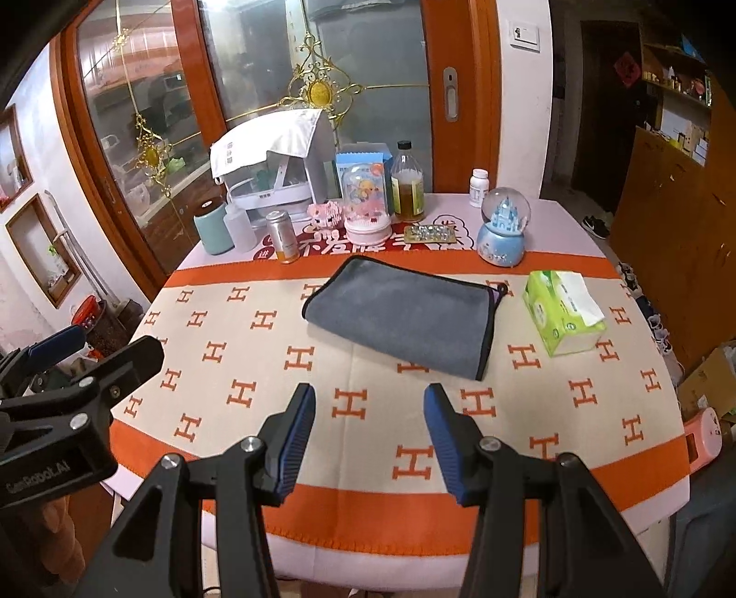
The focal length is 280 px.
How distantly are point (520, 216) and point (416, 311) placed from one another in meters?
0.27

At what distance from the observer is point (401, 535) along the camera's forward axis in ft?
0.81

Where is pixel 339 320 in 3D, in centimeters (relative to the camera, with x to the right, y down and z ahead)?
(-4.7, 0.7, 44.5)

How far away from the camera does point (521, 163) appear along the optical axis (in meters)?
0.66

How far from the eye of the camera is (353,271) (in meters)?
0.53

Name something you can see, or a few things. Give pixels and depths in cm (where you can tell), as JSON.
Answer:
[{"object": "tablecloth", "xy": [258, 349], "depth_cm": 45.3}, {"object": "snow globe", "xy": [503, 227], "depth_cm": 47.9}, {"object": "grey towel", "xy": [397, 314], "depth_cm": 45.4}, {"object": "can", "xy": [283, 236], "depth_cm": 56.0}, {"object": "doorway", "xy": [603, 115]}]

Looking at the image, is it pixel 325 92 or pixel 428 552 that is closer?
pixel 428 552

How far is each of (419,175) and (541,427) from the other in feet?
1.81

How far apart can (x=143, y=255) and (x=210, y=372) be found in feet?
3.78

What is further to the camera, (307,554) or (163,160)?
(163,160)

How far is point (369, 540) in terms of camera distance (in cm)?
24.8

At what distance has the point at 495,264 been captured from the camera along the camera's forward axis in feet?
1.68

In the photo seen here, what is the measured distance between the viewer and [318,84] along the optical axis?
1.845ft

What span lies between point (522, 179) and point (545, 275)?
50.0 centimetres

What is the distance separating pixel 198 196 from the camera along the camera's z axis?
34.88 inches

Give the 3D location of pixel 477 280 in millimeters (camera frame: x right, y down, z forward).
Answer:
(204, -67, 502)

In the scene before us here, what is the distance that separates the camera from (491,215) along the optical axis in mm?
484

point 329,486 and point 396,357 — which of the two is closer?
point 329,486
